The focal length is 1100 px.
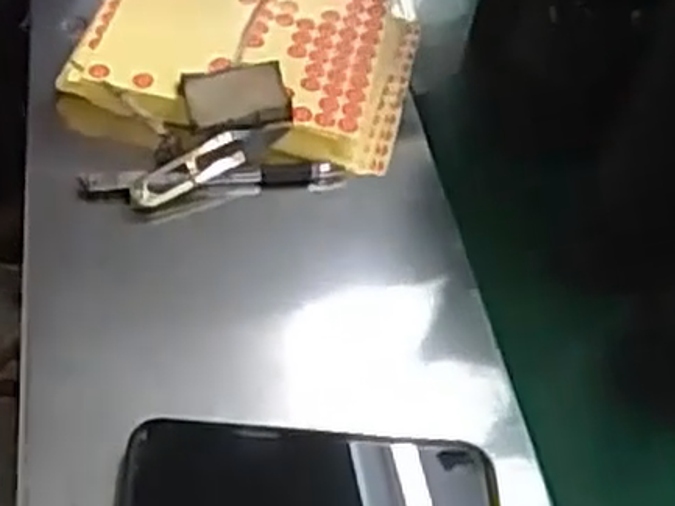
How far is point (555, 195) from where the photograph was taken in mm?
643

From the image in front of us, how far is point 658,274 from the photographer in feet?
1.896

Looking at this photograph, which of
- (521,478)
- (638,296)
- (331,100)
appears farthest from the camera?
(521,478)

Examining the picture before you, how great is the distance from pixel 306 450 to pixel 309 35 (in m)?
0.290

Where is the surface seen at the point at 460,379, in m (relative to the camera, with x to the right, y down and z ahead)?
(0.101, 0.104, 0.949)

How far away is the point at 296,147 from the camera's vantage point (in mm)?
647

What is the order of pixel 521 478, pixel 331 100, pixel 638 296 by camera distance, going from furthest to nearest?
1. pixel 521 478
2. pixel 331 100
3. pixel 638 296

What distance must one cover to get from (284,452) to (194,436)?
0.043 metres

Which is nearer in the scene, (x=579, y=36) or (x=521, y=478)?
(x=579, y=36)

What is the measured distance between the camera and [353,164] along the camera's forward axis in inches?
25.83

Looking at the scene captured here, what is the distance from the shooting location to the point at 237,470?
1.744 ft

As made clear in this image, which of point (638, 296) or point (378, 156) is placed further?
point (378, 156)

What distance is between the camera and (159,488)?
1.741ft

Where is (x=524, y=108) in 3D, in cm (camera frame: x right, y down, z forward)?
(11.3, -8.9, 68.5)

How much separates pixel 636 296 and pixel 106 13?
352mm

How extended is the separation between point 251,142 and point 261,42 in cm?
7.7

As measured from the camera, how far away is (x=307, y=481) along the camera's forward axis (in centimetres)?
53.6

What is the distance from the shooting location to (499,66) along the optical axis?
28.57 inches

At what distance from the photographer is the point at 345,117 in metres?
0.666

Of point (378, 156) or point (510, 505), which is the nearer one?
point (378, 156)

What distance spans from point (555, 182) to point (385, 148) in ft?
0.341

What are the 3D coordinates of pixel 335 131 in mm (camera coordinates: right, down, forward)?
(-1, -72, 653)

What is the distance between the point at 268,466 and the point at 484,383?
442mm
